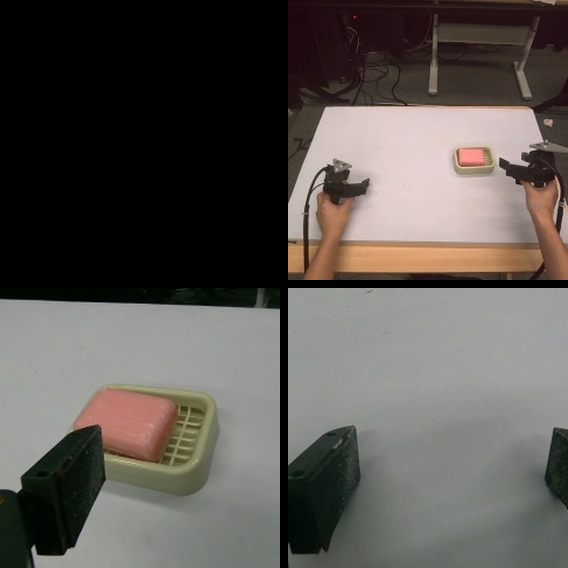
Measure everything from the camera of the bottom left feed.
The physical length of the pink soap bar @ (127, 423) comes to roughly eight centimetres.
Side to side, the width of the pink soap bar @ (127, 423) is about five centimetres.
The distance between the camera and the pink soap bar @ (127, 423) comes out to twenty centimetres.
